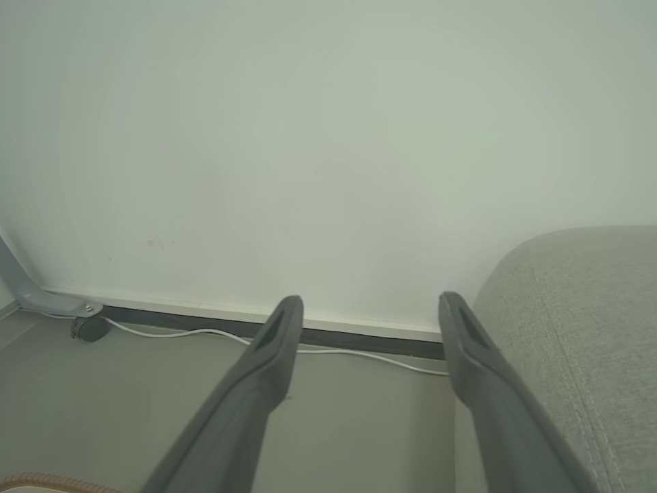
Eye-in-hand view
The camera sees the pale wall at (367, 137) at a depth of 469 millimeters.
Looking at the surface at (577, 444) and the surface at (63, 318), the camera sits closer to the surface at (577, 444).
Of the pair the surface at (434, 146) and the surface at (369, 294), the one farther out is the surface at (369, 294).
